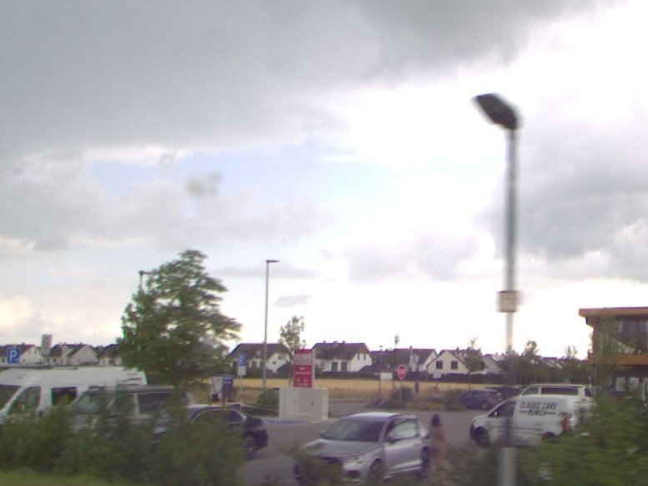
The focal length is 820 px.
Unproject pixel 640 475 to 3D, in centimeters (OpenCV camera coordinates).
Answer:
(399, 278, 974)

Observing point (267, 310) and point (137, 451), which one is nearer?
point (137, 451)

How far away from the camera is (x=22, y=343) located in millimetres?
33684

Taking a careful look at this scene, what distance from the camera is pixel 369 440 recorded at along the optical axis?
1809cm

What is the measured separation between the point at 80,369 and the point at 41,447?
9.04 m

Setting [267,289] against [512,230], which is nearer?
[512,230]

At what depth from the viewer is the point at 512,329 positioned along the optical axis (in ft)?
25.5

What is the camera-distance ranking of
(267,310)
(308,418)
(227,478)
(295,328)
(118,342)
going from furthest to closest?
(295,328), (118,342), (267,310), (308,418), (227,478)

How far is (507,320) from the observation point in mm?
7779

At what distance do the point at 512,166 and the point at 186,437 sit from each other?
8.80 m

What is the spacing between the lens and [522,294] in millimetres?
7721

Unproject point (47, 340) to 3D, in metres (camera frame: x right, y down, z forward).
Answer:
(-12.38, 4.34, 38.19)

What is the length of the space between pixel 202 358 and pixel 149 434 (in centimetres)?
175

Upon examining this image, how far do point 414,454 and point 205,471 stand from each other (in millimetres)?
6509

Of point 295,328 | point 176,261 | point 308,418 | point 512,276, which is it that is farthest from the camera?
point 295,328

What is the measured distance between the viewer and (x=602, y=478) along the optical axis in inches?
377

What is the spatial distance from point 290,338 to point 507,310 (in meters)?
54.8

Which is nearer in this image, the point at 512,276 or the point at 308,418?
the point at 512,276

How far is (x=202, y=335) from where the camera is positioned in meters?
17.0

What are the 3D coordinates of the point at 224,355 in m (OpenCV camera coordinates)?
(-1.99, 2.21, 16.76)

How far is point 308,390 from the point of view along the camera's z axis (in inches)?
1626

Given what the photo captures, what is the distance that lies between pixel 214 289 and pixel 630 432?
32.6ft

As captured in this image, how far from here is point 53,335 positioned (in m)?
37.9
